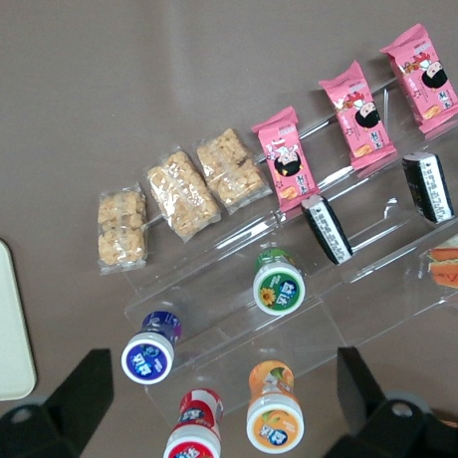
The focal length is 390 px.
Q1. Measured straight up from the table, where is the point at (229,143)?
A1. about 0.028 meters

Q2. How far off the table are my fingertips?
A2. about 0.410 meters

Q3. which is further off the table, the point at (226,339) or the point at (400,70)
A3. the point at (400,70)

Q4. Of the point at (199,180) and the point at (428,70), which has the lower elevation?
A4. the point at (199,180)

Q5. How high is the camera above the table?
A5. about 0.554 meters

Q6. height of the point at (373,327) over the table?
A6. about 0.000 meters

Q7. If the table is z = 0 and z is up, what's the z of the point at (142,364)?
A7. about 0.170 meters

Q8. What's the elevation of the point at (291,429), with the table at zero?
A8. about 0.233 meters

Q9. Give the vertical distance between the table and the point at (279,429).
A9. about 0.233 meters

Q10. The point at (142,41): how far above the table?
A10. about 0.000 meters

